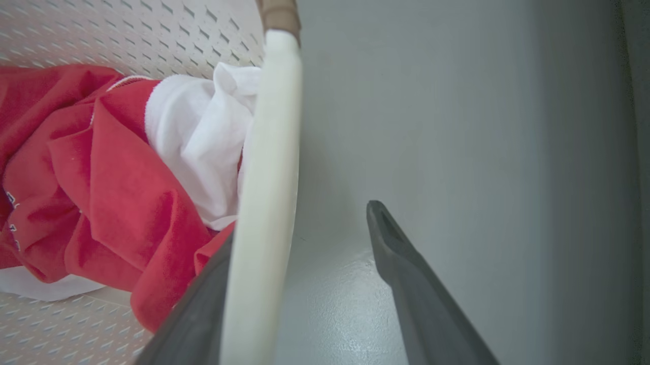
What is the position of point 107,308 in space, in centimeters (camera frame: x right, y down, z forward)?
(-15.9, 7.7, 17.5)

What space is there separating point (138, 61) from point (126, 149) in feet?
0.234

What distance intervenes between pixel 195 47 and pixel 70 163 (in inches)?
3.73

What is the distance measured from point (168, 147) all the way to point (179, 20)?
0.214ft

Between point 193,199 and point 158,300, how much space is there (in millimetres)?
59

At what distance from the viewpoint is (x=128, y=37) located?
136mm

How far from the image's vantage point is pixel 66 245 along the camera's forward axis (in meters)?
0.152

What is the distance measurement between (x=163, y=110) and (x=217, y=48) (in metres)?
0.045

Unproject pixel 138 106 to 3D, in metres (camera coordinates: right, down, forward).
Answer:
(-0.109, -0.056, 0.141)

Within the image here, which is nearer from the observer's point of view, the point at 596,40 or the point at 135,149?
the point at 135,149

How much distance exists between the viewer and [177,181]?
13.6 centimetres

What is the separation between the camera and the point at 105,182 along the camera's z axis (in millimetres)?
123

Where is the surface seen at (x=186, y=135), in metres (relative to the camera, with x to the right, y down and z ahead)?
(-0.080, -0.039, 0.141)

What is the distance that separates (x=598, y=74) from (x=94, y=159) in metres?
0.350

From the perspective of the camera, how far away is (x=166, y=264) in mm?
133

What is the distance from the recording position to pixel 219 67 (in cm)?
13.3

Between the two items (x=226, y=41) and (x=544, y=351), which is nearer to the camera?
(x=226, y=41)

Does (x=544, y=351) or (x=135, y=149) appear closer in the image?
(x=135, y=149)

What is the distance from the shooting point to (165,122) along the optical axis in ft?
0.449

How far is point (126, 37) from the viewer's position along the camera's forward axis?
0.448 ft

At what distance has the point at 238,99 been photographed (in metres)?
0.139
